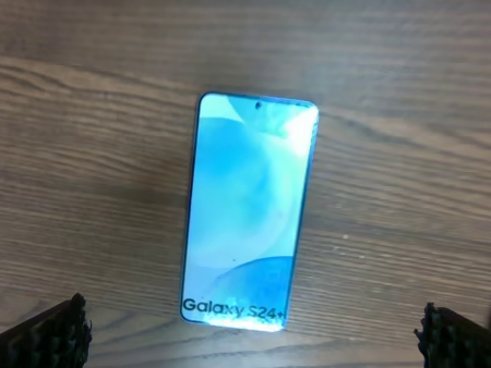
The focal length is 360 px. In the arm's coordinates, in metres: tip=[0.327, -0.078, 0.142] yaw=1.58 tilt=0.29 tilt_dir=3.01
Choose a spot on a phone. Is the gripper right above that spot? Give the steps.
Phone: at (253, 130)
Spot straight below the gripper: (247, 213)
Error right in the picture ≈ 0.003 m
Error up in the picture ≈ 0.054 m
Picture right, in the arm's axes = (cos(yaw), sin(yaw)) = (cos(1.58), sin(1.58)) = (-0.009, 1.000)
Picture up, in the arm's axes = (-sin(yaw), cos(yaw)) = (-1.000, -0.009)
Move = error right × picture right + error up × picture up = 0.003 × (-0.009, 1.000) + 0.054 × (-1.000, -0.009) = (-0.054, 0.003) m
Target = tip + move = (0.327, -0.078) + (-0.054, 0.003) = (0.273, -0.075) m
Distance to move = √((-0.054)² + 0.003²) = 0.054 m
Lined up (within 0.02 m)? 0.054 ≥ 0.02, so no
